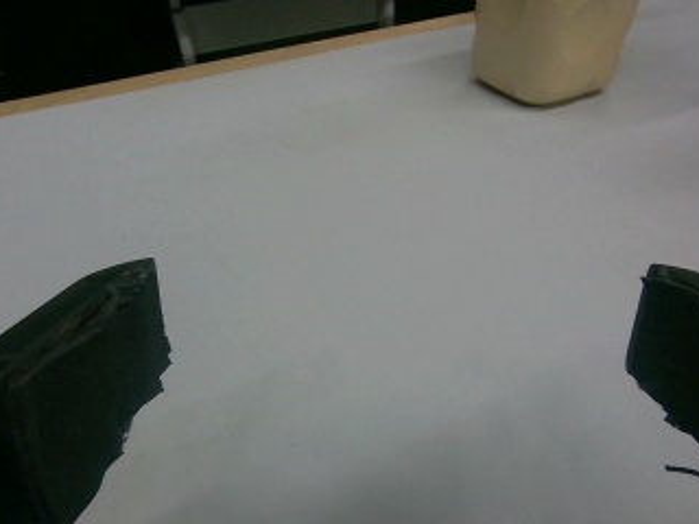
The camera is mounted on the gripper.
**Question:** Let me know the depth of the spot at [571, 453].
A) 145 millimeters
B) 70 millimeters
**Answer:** A)

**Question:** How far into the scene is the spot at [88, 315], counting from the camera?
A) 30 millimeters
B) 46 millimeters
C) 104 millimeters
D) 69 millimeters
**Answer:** D)

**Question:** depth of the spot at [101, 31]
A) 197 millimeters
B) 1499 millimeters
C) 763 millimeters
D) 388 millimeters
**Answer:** B)

